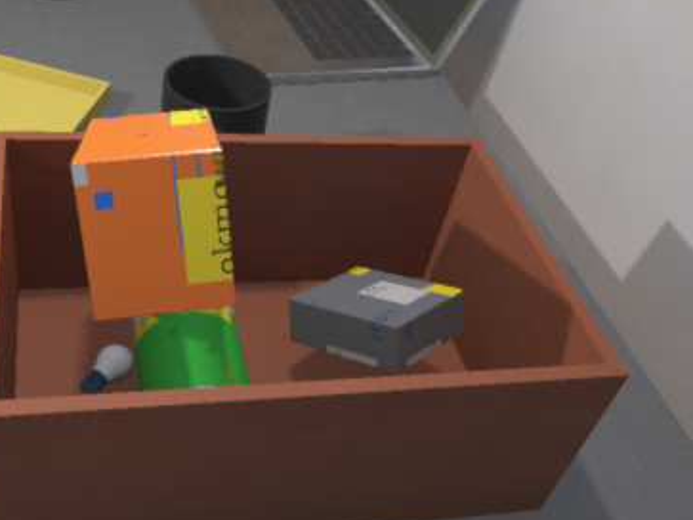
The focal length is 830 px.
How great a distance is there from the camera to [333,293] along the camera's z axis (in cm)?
49.8

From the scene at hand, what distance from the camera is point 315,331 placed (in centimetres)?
48.7

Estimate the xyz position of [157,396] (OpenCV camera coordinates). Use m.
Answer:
(-0.080, 0.057, 0.342)

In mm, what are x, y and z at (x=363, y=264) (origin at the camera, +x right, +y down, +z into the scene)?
(11, 3, 592)

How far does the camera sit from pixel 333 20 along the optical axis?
34.91 inches

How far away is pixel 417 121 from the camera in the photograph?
0.790 metres

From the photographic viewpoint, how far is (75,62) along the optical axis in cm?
75.1

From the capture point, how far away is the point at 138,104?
0.719m

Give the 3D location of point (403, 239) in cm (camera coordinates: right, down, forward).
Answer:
(3.8, -1.4, 58.5)

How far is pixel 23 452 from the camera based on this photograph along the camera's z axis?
33.7cm

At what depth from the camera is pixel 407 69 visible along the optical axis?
0.841m

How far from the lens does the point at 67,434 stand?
1.104 feet
